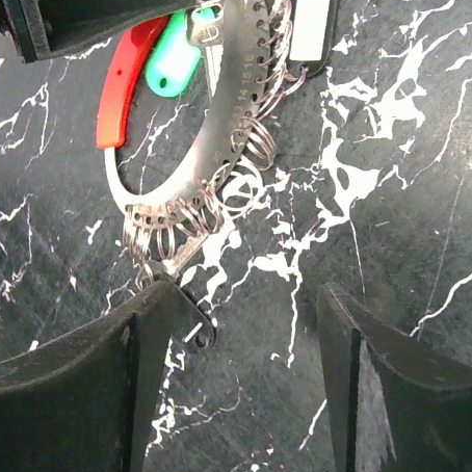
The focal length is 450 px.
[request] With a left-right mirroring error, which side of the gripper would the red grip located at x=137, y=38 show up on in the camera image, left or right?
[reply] right
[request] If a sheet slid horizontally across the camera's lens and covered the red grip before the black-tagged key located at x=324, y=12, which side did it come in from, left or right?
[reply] left
